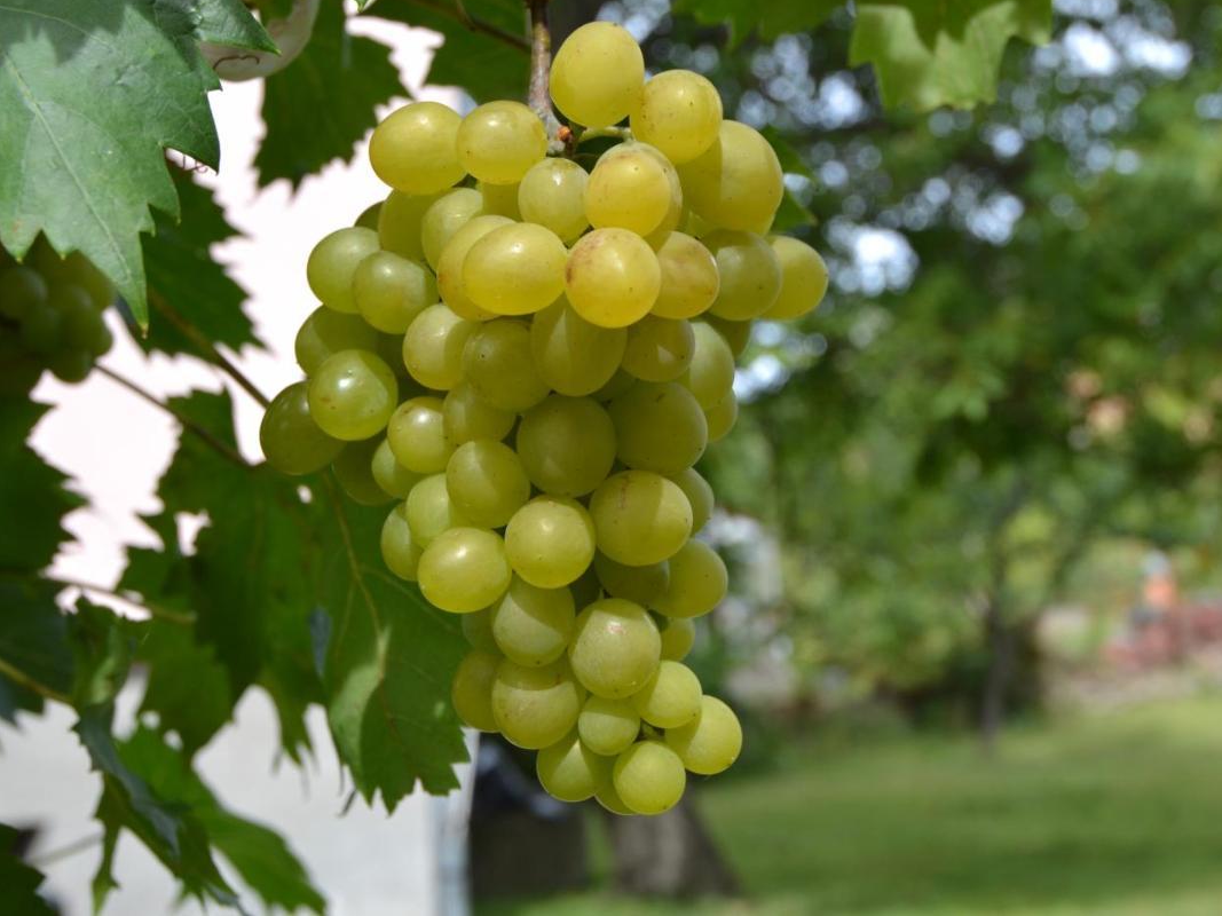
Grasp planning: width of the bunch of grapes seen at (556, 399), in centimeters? 9.9
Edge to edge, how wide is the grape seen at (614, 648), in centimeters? 1.9
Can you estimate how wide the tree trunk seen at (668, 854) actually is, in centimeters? 25.9
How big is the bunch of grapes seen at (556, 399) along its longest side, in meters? 0.164
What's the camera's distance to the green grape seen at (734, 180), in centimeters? 54.4
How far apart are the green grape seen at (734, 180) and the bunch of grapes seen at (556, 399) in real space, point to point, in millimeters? 62
